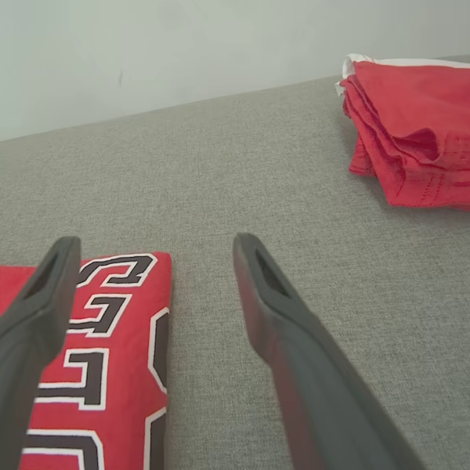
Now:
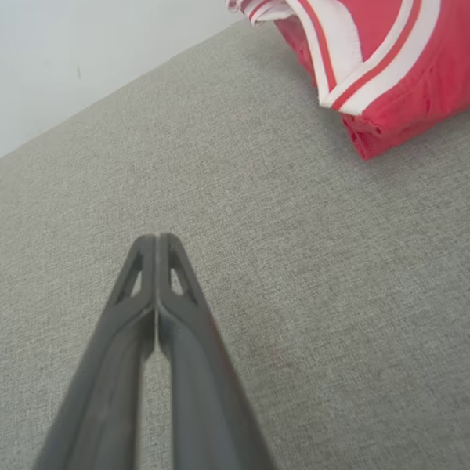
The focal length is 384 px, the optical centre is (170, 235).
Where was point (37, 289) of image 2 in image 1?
hidden
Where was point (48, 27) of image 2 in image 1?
[108, 30]
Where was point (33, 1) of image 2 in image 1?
[102, 2]
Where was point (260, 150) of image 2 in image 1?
[290, 216]
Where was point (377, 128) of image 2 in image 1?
moved
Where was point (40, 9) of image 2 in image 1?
[106, 11]
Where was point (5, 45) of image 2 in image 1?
[62, 32]
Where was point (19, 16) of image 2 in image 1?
[85, 11]
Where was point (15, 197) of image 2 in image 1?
[39, 181]
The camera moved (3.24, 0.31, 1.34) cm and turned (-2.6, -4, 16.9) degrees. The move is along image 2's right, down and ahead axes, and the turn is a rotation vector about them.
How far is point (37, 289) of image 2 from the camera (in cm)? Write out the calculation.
Match in image 1: hidden, so can't triangulate
Depth ~ 23.9 cm
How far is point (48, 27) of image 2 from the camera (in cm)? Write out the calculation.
Match in image 1: (108, 30)
Lens distortion: small
Without the rotation = (108, 30) rotated by (2.6, 4, -16.9) degrees = (74, 34)
Parallax in x = 74 - 48 = 26 px
Pixels from centre = 74 - 170 = -96 px
Depth = (focal length * move right - pixels from centre * move ahead) / parallax = (384 * 3.24 - (-96) * 1.34) / 26 = (1244.16 - (-128.64)) / 26 = 1372.8 / 26 = 52.8 cm
